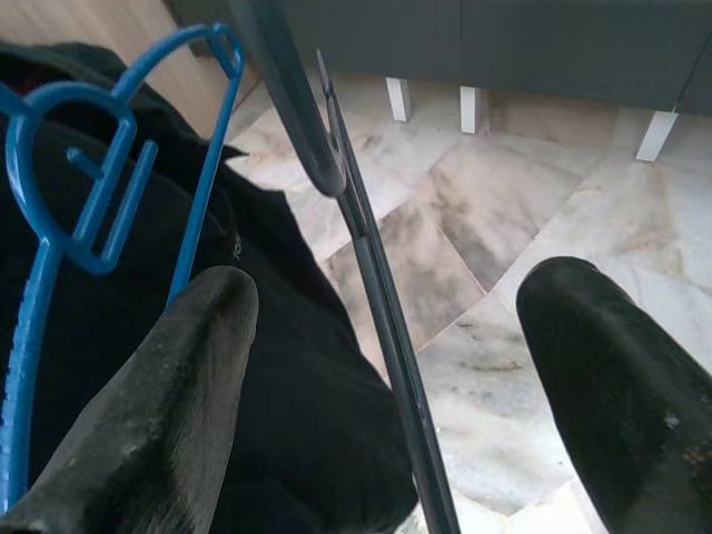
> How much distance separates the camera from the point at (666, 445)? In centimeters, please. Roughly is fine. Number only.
6
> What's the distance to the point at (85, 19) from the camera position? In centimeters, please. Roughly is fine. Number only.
97
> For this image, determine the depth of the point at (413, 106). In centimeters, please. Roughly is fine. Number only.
117
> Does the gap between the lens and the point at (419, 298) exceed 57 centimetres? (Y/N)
Y.
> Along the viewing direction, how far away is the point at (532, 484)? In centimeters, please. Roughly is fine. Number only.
71
